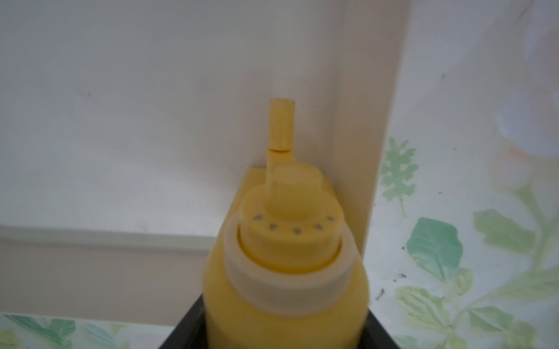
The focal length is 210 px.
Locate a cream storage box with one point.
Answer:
[357, 115]

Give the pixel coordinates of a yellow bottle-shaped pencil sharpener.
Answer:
(285, 285)

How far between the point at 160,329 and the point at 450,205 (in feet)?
0.811

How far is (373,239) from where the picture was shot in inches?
5.37

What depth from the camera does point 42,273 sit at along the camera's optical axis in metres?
0.147

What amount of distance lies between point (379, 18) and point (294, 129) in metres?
0.058

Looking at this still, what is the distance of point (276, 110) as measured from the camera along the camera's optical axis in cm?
10.5

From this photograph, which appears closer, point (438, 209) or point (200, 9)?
point (200, 9)

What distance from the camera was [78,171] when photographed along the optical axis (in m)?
0.132

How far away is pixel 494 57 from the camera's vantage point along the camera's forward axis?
0.307ft

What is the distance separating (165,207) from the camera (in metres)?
0.139

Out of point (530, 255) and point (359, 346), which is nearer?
point (359, 346)

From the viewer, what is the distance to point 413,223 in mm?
130

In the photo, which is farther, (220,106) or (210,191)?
(210,191)

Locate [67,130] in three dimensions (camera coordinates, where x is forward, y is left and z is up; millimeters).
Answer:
(122, 121, 23)

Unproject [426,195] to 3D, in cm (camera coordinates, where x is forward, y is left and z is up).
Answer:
(12.2, -8.5, -1.1)

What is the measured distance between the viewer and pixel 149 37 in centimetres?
10.0

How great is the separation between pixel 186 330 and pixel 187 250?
0.305ft

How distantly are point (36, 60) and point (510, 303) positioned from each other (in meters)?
0.320
